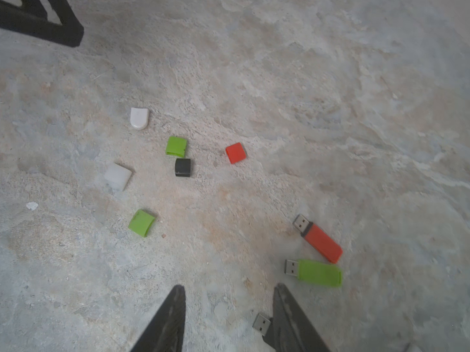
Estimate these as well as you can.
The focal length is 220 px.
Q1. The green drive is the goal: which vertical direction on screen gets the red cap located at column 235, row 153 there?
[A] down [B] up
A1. [A]

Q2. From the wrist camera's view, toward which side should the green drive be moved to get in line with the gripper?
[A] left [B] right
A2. [A]

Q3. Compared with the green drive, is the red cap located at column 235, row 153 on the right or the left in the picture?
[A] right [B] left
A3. [B]

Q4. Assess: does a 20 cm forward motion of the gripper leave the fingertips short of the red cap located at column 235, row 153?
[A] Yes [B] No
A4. [B]

